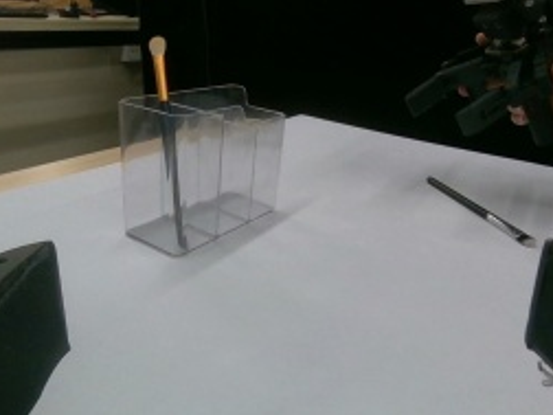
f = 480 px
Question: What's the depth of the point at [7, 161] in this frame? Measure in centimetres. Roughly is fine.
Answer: 157 cm

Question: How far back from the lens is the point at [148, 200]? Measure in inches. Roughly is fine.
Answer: 13 in

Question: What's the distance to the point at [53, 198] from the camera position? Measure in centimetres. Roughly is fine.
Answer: 40 cm

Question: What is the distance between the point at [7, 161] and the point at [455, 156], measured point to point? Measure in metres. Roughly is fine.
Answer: 1.48 m

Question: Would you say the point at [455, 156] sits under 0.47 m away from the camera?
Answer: nope

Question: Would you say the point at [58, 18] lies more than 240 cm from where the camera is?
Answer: nope

